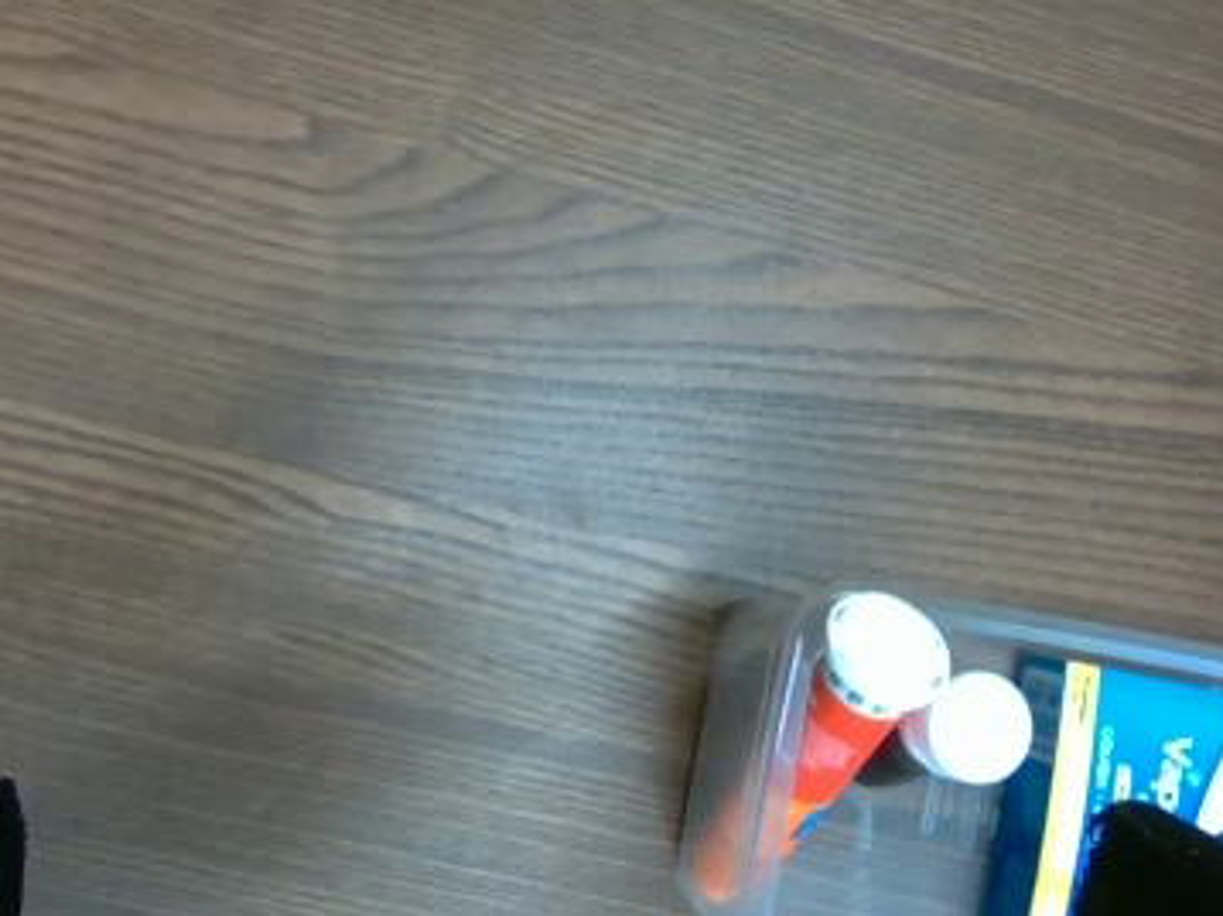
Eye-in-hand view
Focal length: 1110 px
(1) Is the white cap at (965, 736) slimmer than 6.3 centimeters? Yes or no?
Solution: yes
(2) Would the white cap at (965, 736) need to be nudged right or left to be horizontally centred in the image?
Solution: left
